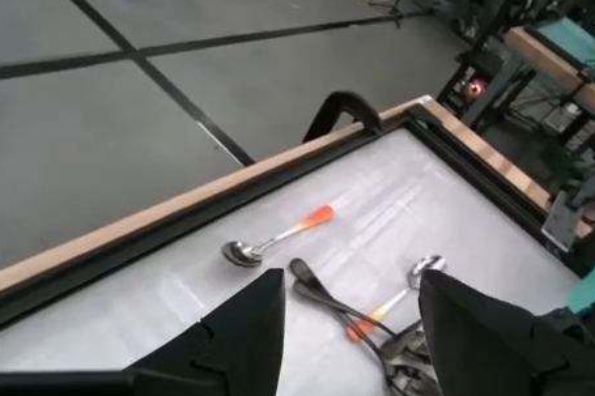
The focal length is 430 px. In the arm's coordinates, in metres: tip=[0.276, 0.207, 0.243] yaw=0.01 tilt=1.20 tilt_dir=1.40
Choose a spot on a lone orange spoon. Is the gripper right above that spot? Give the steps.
Lone orange spoon: at (277, 234)
Going straight down, the gripper lands: below the picture
Error right in the picture ≈ 0.049 m
Error up in the picture ≈ 0.243 m
Picture right, in the arm's axes = (cos(yaw), sin(yaw)) = (cos(0.01), sin(0.01)) = (1.000, 0.010)
Picture up, in the arm's axes = (-sin(yaw), cos(yaw)) = (-0.010, 1.000)
Move = error right · picture right + error up · picture up = 0.049 · (1.000, 0.010) + 0.243 · (-0.010, 1.000) = (0.047, 0.243) m
New position = tip + move = (0.276, 0.207) + (0.047, 0.243) = (0.323, 0.450) m
Length of the move = √(0.047² + 0.243²) = 0.248 m
Lined up (within 0.02 m)? 0.248 ≥ 0.02, so no
